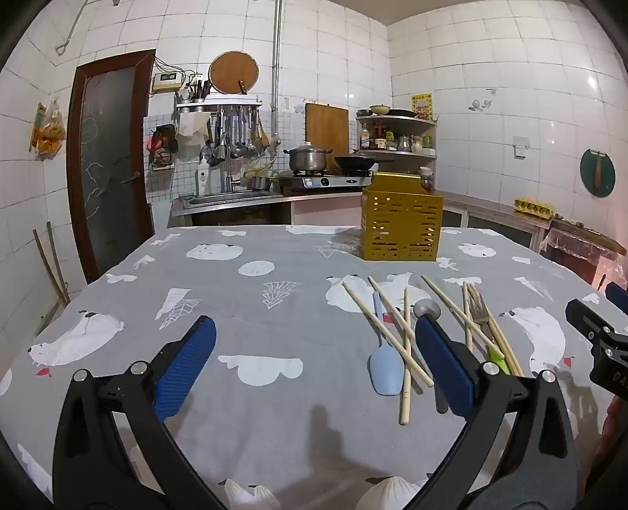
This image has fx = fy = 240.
Q1. Could you work out the distance between the desk seen at [255, 314] and the pale blue spatula seen at [387, 367]?
[A] 16cm
[B] 23cm
A1. A

Q2. Please report the distance between the lens and the pale blue spatula seen at [387, 367].
[A] 9cm
[B] 19cm
A2. B

Q3. How far apart, point to point, are the pot seen at [308, 158] and point [320, 210]?
[A] 35cm
[B] 66cm
A3. A

Q4. What distance is the pot seen at [308, 158] from the camera at?
[A] 295cm
[B] 71cm
[C] 145cm
A4. C

Q5. How long would a straight line from point [507, 171] to point [460, 340] be?
[A] 378cm
[B] 268cm
[C] 531cm
[D] 191cm
A5. D

Q6. I'd like the distance from the camera to the desk seen at [255, 314].
[A] 5cm
[B] 9cm
[C] 16cm
[D] 28cm
A6. D

Q7. Checking: how far is point [320, 210] from my camera right now?
[A] 142cm
[B] 65cm
A7. A

